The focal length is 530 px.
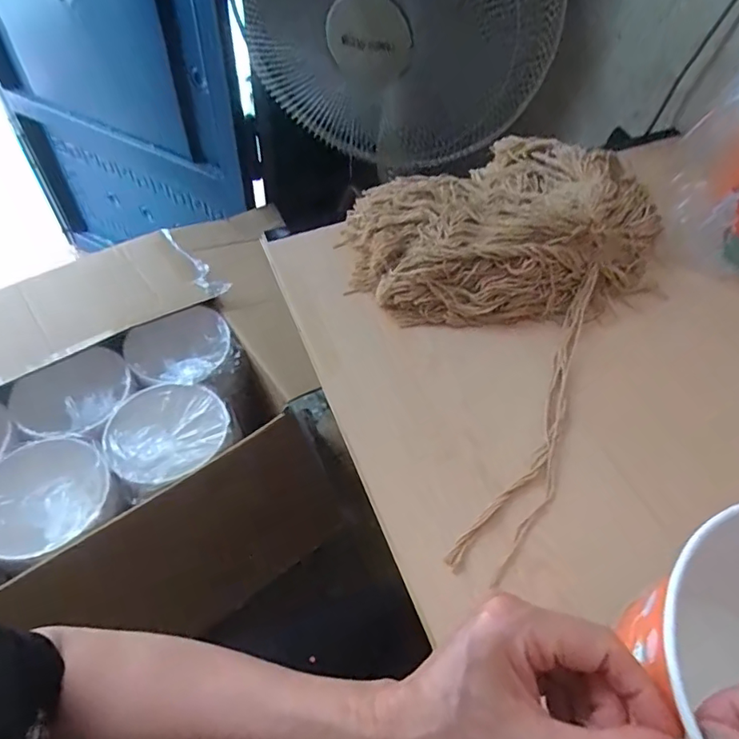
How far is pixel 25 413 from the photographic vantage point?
2.707ft

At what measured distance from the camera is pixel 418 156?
2.836ft

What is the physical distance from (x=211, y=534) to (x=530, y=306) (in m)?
0.523

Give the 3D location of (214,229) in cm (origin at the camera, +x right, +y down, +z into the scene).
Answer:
(-30.5, -27.6, 103.4)

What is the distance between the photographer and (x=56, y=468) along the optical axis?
705 mm

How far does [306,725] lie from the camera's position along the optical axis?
25.8 cm

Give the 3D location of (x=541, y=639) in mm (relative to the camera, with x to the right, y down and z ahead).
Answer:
(77, 122, 237)

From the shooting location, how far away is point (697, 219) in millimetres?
543

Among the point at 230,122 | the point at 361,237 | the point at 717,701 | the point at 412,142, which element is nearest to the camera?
the point at 717,701

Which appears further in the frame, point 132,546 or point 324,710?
point 132,546

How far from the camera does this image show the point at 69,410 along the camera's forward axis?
30.19 inches

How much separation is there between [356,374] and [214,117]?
791 mm

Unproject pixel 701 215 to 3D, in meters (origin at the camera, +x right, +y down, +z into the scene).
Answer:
(0.341, -0.158, 0.539)

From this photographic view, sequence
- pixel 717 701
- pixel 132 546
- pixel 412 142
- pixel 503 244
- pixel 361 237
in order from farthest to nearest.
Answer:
pixel 412 142, pixel 132 546, pixel 361 237, pixel 503 244, pixel 717 701

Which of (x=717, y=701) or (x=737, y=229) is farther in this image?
(x=737, y=229)

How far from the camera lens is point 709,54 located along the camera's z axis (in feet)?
2.212

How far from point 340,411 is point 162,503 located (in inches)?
13.57

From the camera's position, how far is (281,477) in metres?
0.763

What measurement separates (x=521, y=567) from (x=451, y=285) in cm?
25.9

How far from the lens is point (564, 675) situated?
27.4 cm

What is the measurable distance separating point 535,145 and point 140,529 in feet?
2.215

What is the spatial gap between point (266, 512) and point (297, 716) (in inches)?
20.10

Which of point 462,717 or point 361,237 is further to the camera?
point 361,237
